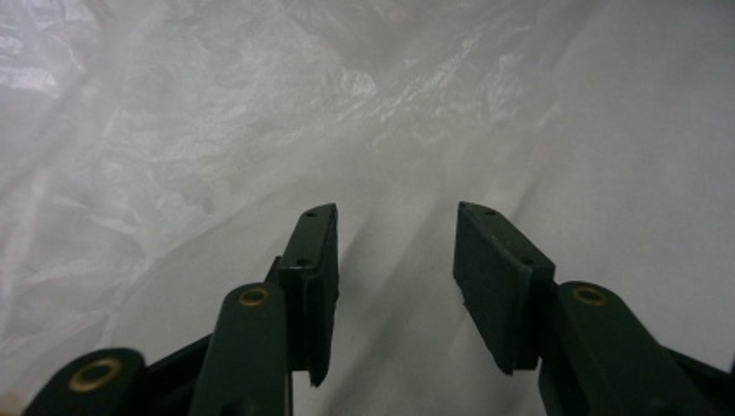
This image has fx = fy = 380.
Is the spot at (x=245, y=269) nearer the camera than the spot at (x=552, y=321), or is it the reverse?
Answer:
spot at (x=552, y=321)
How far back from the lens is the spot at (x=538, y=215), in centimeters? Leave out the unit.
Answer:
11.8
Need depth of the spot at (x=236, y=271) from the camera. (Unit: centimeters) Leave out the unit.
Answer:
12.2
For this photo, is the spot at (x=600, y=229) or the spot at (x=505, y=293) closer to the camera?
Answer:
spot at (x=505, y=293)
